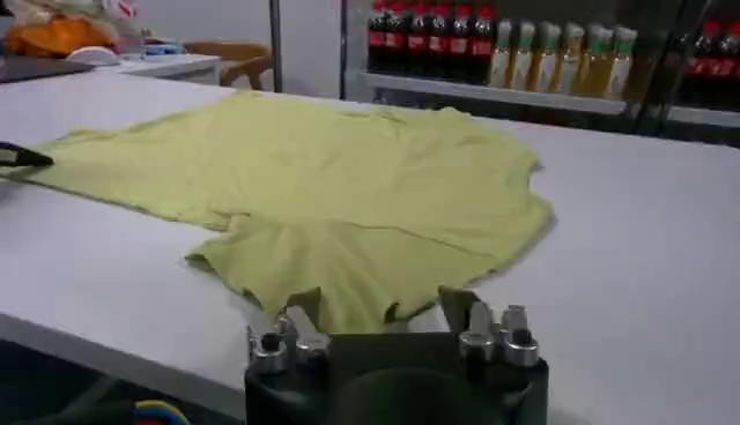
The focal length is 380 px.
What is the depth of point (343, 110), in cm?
65.0
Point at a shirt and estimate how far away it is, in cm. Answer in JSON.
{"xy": [311, 185], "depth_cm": 38.0}
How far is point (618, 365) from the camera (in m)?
0.202
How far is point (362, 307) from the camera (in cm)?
22.6
